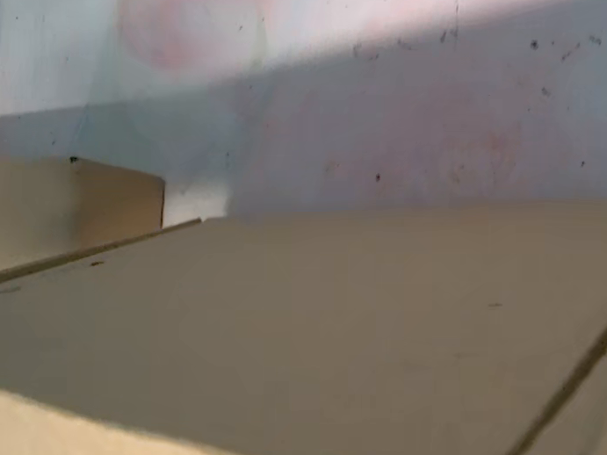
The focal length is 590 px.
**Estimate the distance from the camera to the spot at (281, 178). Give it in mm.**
353mm.

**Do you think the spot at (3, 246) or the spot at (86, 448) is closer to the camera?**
The spot at (86, 448).

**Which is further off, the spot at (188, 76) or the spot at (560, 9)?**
The spot at (188, 76).

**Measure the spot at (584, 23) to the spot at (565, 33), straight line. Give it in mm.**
9mm.

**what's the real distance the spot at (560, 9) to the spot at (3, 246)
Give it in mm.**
387mm.

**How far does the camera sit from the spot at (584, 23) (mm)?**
227mm.

